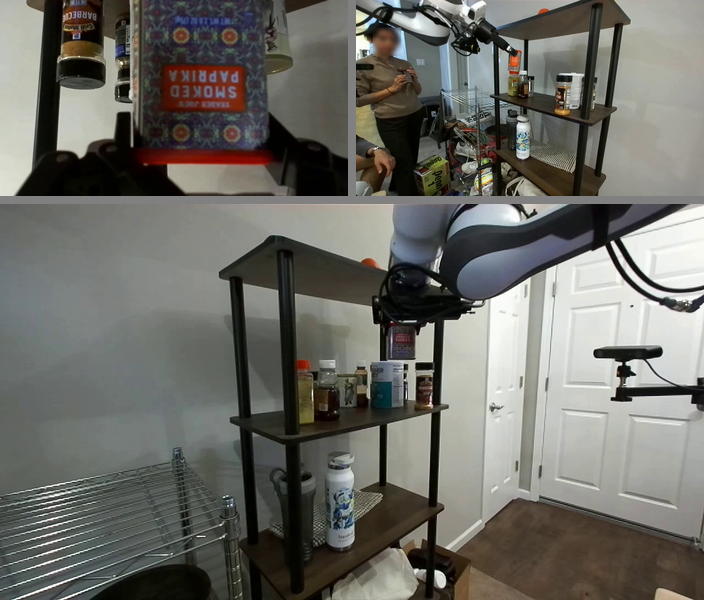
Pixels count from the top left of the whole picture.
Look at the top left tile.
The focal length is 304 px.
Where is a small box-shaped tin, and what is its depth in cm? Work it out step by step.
Pixel: (202, 47)
Edges: (132, 69), (264, 69)
Apparent size = 264 − 132 = 132 px
True size ≈ 6.0 cm
Depth = focal length × true size / apparent size = 304 × 6.0 / 132 = 13.8 cm
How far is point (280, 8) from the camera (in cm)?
39.5
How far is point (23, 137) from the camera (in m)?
1.226
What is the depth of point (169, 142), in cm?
13.3
